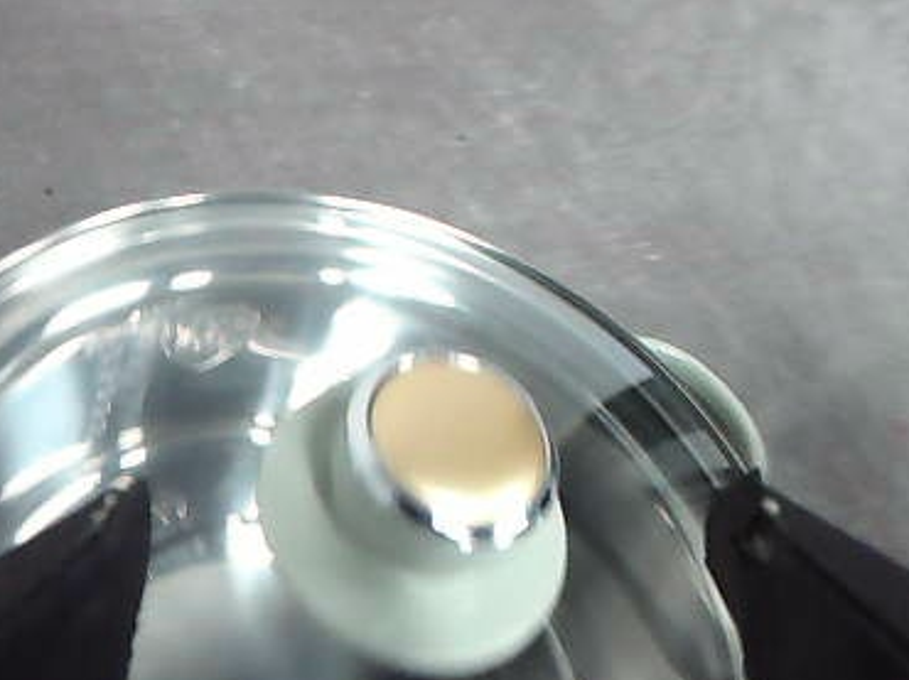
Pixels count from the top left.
Q1. If the image is turned a quarter turn clockwise, does the lid seen at 121,457 end up higher or lower than the green knob seen at 428,494?
A1. higher

Q2. If this shot were printed on clear film and looked at from the front, would the green knob seen at 428,494 appear on the left or right of the lid seen at 121,457?
A2. right

